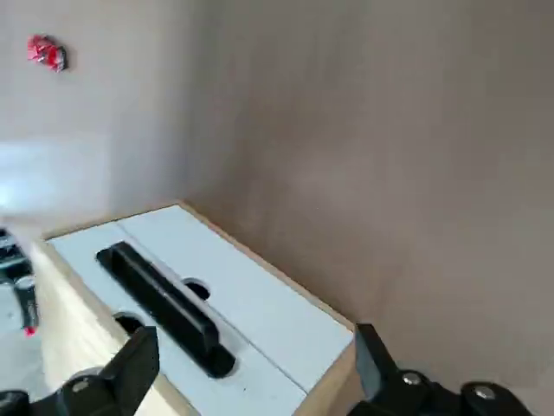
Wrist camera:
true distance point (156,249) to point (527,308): 37.8 centimetres
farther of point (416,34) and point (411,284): Point (411,284)
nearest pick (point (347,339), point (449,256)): Point (449,256)
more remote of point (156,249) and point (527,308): Point (156,249)
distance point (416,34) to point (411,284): 23.0 centimetres
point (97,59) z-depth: 61.4 centimetres
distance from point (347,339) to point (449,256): 13.6 centimetres
